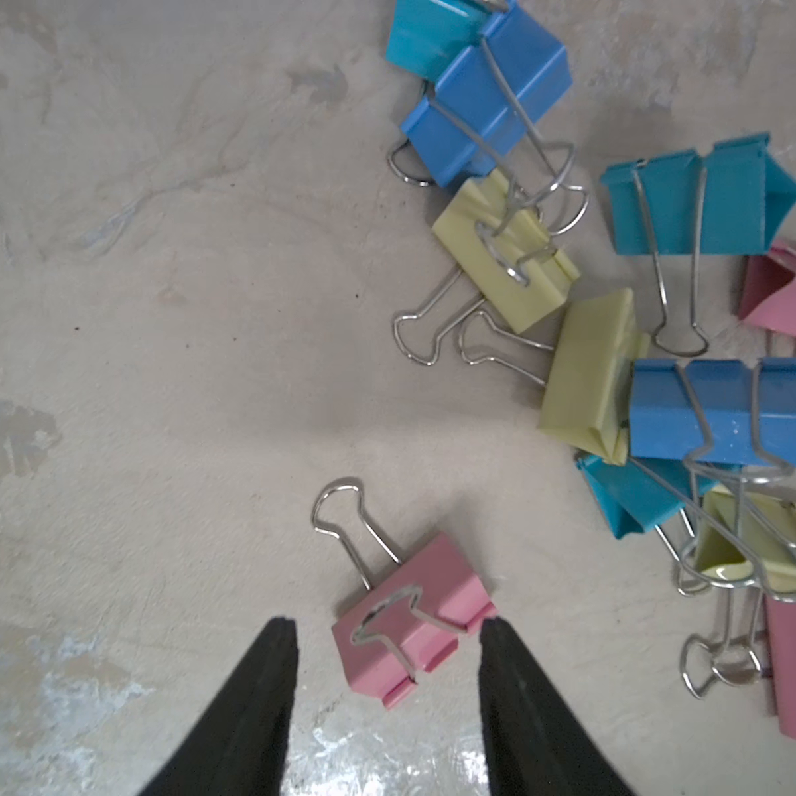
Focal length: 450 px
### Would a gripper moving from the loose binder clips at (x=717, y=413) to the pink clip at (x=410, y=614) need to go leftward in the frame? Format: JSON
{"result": "yes"}

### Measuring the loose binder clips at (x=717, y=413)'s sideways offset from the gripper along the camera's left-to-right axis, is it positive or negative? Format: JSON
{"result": "positive"}

